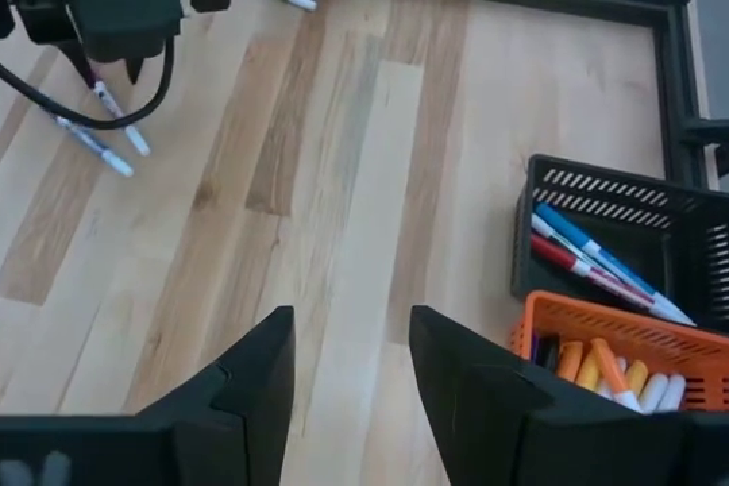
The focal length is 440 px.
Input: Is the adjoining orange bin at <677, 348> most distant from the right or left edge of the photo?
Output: Left.
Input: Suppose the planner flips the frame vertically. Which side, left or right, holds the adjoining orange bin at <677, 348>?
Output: Right.
